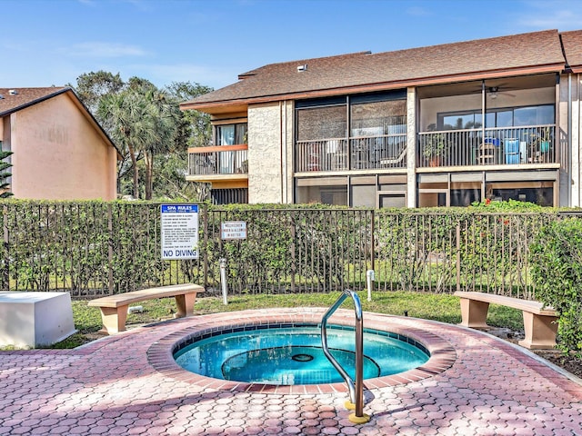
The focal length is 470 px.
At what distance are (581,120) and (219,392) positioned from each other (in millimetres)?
15919

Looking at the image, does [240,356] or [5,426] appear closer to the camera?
[5,426]

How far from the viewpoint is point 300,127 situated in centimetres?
2033

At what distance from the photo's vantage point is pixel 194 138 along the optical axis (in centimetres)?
4044

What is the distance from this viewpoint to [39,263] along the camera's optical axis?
10234mm

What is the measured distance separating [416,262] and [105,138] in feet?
68.8

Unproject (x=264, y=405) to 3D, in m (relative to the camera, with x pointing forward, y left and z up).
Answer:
(4.29, 0.24, -1.70)

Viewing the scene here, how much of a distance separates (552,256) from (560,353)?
1.56 m

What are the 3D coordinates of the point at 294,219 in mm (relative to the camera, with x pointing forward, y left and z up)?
(10742, -72, -31)

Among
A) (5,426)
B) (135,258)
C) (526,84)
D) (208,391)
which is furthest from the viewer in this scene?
(526,84)

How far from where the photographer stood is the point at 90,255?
10281 mm

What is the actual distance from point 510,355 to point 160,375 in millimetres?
4243

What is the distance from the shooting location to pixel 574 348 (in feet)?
17.1

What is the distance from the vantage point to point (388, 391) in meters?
4.63

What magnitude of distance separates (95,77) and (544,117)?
39.8 m

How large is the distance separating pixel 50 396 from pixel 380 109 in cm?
1722

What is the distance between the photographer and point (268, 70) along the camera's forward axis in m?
24.1

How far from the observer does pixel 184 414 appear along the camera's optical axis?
406cm

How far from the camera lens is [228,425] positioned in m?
3.84

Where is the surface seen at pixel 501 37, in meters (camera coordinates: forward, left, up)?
(19.67, -8.73, 7.48)

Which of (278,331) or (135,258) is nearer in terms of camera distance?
(278,331)

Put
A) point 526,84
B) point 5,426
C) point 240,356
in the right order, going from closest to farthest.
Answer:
point 5,426, point 240,356, point 526,84

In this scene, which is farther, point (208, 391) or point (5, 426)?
point (208, 391)
